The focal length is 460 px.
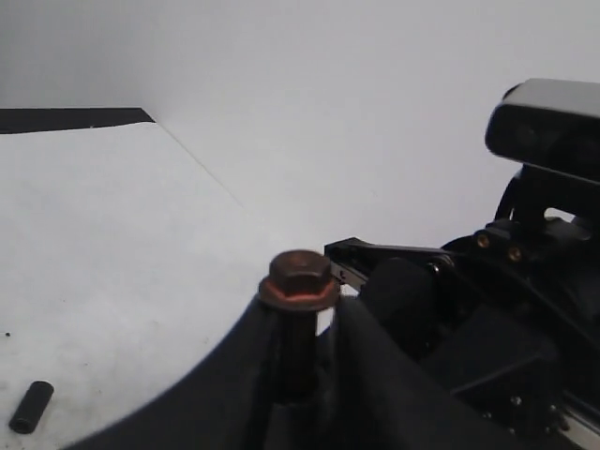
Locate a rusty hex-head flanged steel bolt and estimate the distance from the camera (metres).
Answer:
(297, 279), 0.102 metres

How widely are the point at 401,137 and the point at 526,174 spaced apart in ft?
1.645

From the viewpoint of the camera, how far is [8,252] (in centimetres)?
43.1

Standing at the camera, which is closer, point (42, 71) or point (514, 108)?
point (514, 108)

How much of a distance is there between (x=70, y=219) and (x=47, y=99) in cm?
49.0

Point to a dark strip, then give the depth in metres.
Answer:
(76,119), 0.656 metres

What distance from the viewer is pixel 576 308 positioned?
0.468 ft

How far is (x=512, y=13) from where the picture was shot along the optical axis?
0.581 metres

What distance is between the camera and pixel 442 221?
2.271 feet

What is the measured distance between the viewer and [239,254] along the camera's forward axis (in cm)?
67.6

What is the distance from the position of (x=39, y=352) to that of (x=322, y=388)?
35.2 cm

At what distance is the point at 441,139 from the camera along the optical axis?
656mm

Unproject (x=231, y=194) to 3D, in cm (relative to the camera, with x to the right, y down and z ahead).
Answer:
(-12.2, -1.8, 80.7)

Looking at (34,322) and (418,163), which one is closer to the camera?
(34,322)

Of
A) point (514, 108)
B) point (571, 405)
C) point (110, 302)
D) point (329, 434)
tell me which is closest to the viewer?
point (329, 434)

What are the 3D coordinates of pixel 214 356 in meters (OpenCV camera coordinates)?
(-0.016, 0.028, 0.085)

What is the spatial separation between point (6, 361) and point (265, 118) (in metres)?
0.495

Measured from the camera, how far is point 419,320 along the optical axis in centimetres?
16.0

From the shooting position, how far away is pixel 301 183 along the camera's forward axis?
2.478 ft
